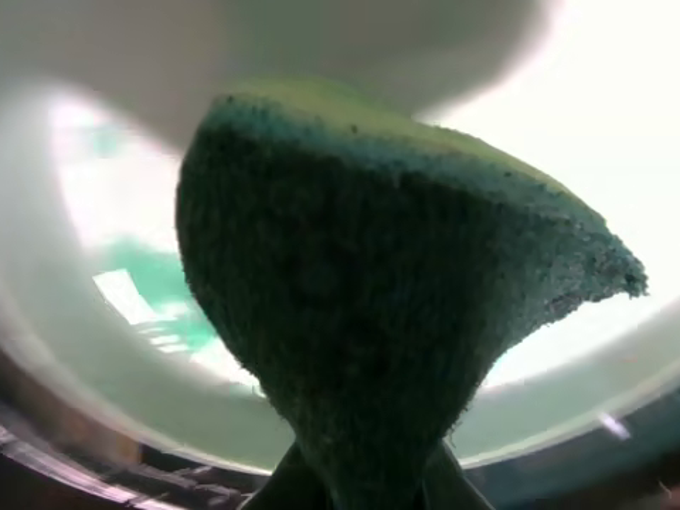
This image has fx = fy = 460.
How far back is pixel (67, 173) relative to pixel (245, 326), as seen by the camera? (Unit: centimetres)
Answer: 2.0 cm
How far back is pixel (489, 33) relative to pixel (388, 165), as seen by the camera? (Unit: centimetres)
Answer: 2.1 cm
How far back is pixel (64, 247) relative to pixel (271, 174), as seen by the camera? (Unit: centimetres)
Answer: 3.7 cm
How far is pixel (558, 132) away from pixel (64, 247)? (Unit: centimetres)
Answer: 11.1 cm
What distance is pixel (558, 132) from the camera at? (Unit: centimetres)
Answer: 10.1 cm
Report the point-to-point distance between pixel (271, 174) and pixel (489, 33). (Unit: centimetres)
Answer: 5.2 cm
